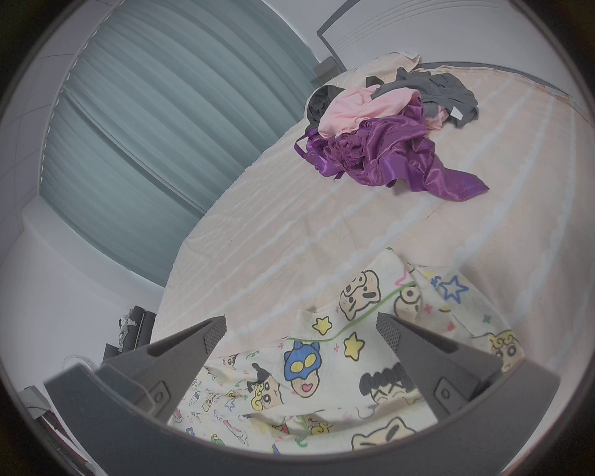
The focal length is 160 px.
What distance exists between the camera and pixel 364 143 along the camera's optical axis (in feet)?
0.749

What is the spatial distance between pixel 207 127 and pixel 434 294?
1.584m

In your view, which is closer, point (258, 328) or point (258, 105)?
point (258, 328)

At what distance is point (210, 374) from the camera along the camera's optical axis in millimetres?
225

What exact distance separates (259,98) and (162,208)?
1389mm

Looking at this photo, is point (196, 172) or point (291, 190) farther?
point (196, 172)

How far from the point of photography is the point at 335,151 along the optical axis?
250mm

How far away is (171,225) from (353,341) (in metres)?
1.957

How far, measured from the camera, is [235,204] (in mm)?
692

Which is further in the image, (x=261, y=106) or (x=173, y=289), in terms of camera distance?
(x=261, y=106)

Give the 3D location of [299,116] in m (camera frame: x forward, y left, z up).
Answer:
(1.205, -0.028, 1.069)

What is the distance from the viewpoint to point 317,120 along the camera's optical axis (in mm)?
436

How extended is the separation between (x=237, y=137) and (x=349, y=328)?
149.4 centimetres

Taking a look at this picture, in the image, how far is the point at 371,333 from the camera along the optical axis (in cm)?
11.7

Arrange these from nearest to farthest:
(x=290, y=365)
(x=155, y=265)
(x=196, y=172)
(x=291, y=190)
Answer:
1. (x=290, y=365)
2. (x=291, y=190)
3. (x=196, y=172)
4. (x=155, y=265)

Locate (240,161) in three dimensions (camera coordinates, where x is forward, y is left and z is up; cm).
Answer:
(129.6, 49.5, 68.4)

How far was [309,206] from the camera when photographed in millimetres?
317

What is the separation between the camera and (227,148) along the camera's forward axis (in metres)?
1.197

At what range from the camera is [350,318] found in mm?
137

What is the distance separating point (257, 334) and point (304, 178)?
0.359 meters

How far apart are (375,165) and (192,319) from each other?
0.577 metres

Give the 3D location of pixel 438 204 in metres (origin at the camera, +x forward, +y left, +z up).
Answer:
(0.152, -0.172, 0.041)

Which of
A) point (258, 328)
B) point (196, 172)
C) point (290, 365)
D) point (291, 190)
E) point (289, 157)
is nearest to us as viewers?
point (290, 365)
